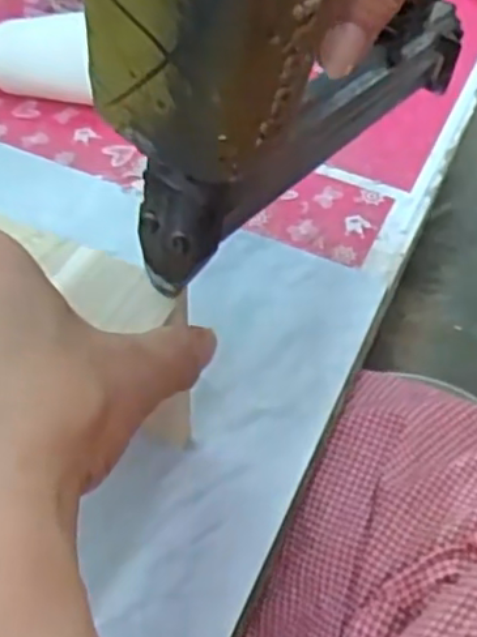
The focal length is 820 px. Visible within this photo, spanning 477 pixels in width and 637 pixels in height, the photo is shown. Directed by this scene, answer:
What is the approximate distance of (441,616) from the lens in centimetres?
38.1

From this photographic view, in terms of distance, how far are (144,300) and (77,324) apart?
5.6 centimetres

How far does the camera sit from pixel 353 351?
431mm

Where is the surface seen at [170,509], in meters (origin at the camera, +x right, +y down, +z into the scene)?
(-0.030, 0.084, 0.373)

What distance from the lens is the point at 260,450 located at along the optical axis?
0.39 m

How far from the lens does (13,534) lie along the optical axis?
181 mm

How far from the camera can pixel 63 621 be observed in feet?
0.57

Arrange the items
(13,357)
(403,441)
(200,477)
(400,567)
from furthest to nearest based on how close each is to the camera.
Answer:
1. (403,441)
2. (400,567)
3. (200,477)
4. (13,357)

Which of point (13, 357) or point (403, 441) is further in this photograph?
point (403, 441)

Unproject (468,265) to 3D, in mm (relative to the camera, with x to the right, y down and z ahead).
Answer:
(402, -94, 1426)

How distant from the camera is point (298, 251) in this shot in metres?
0.47

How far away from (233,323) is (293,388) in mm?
48

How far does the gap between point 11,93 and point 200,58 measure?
1.383 ft

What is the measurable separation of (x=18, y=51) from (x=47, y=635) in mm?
479

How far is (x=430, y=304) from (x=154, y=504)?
1052mm

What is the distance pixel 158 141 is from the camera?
225 millimetres

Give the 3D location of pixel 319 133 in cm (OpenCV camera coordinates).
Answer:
(3.2, -7.2, 31.2)

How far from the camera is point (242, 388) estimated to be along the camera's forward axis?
0.41 metres

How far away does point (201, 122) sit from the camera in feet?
0.69

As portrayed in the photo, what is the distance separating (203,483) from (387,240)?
0.643ft

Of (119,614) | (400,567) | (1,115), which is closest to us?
(119,614)

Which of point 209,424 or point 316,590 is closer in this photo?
point 209,424
